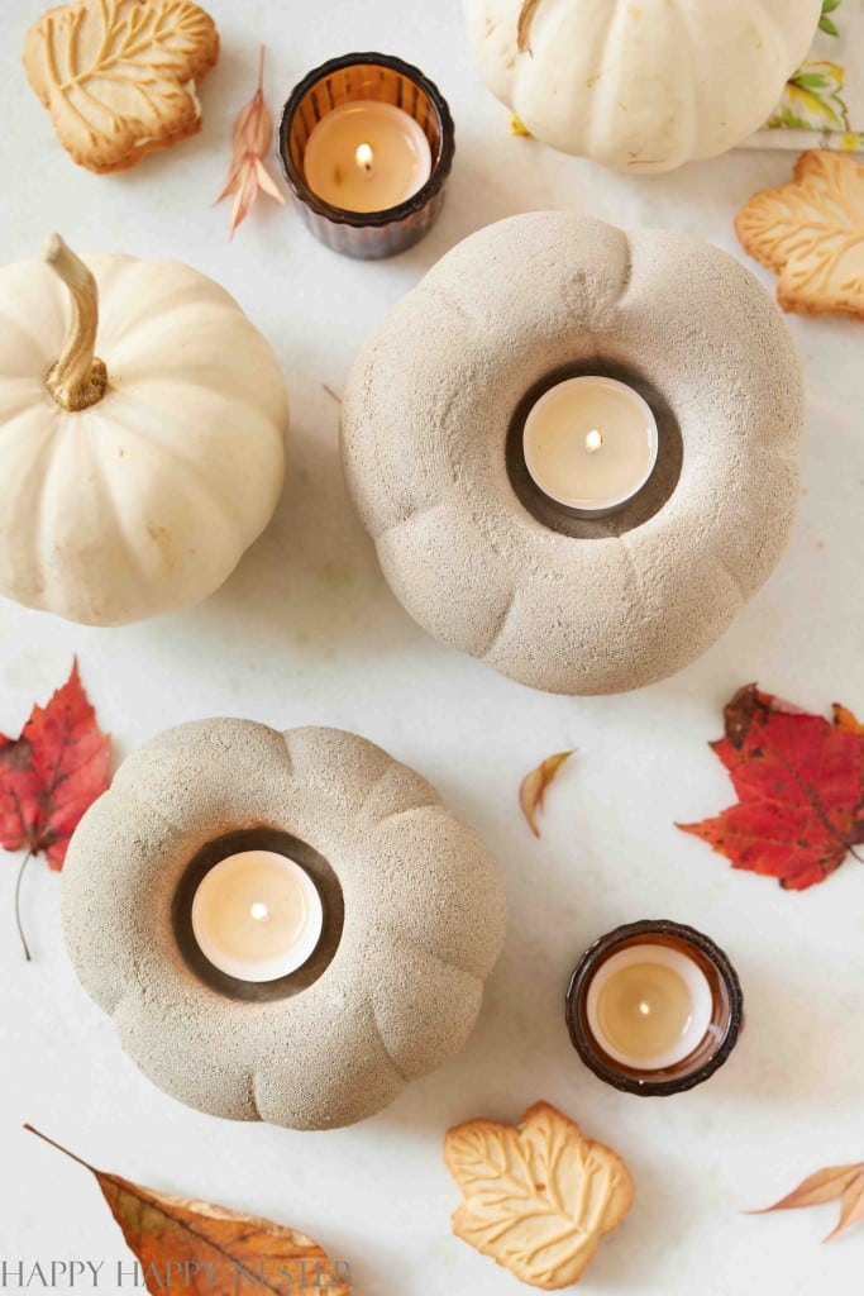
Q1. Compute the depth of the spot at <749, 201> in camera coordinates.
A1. 0.618 m

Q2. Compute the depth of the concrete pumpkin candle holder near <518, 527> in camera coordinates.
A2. 0.550 m

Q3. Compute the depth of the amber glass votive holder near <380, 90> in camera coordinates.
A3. 0.609 m

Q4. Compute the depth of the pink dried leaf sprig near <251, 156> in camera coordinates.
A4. 0.623 m

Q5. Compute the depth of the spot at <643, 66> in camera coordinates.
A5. 0.558 m

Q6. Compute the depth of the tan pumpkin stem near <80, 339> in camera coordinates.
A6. 0.520 m

